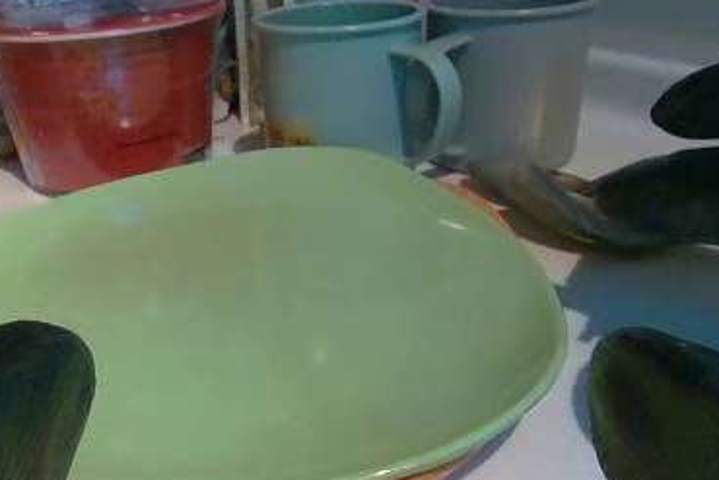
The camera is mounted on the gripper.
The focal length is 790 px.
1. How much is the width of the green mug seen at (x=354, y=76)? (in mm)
96 mm.
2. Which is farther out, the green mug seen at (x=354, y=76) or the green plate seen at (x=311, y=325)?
The green mug.
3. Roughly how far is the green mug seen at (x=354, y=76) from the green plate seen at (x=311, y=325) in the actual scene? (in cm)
15.6 cm.
